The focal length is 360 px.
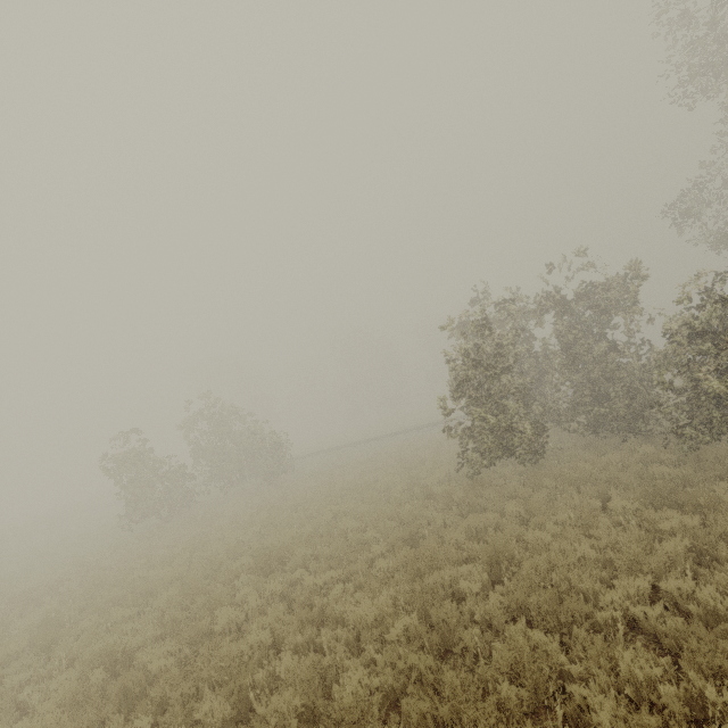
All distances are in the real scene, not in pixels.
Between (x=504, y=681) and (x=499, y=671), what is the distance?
1.18 feet

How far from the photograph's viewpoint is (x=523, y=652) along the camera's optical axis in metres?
4.55

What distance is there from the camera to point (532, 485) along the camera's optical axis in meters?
11.3

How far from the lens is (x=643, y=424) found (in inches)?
473

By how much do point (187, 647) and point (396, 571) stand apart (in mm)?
4477

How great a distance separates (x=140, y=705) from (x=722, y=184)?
87.4 ft

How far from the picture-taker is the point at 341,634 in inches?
252

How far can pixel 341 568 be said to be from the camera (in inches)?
360

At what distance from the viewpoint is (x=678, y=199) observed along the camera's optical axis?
18.0 metres

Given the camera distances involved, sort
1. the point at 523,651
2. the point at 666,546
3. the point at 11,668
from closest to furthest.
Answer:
the point at 523,651 < the point at 666,546 < the point at 11,668

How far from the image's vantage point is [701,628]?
4305 mm

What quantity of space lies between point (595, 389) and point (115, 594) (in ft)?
56.3

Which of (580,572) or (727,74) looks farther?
(727,74)

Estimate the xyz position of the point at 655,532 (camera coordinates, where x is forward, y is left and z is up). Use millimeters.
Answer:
(7180, -5755, -3332)

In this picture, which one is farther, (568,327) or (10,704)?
(568,327)

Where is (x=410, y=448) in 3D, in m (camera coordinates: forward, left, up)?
(23.66, -2.99, -5.51)

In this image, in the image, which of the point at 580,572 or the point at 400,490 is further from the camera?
the point at 400,490

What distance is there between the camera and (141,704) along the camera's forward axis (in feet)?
18.6

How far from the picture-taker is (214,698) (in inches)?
226

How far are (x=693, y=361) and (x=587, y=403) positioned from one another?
4.69 m

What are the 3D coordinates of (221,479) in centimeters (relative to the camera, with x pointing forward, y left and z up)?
(2467, 968, -783)

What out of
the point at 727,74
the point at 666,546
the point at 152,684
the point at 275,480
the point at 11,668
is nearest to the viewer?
the point at 666,546
